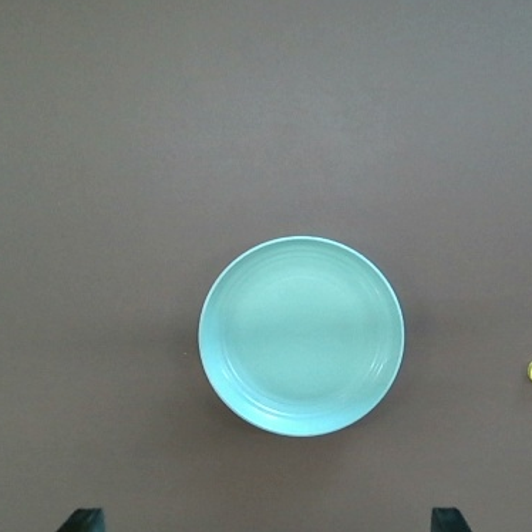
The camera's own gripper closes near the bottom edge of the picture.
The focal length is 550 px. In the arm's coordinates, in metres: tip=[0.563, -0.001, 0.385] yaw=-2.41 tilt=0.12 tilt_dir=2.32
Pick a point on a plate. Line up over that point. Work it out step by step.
Plate: pixel (302, 323)
Going straight down, the gripper lands at: (293, 295)
Gap right in the image ≈ 0.009 m
Gap up in the image ≈ -0.028 m
Image right, in the arm's axes = (cos(yaw), sin(yaw)) = (cos(-2.41), sin(-2.41)) = (-0.744, -0.668)
Image up, in the arm's axes = (-sin(yaw), cos(yaw)) = (0.668, -0.744)
Move = gap right × image right + gap up × image up = 0.009 × (-0.744, -0.668) + (-0.028) × (0.668, -0.744) = (-0.025, 0.015) m
New position = tip + move = (0.563, -0.001) + (-0.025, 0.015) = (0.538, 0.014) m
Length of the move = √((-0.025)² + 0.015²) = 0.029 m
Lined up already (within 0.02 m)? 0.029 ≥ 0.02, so no
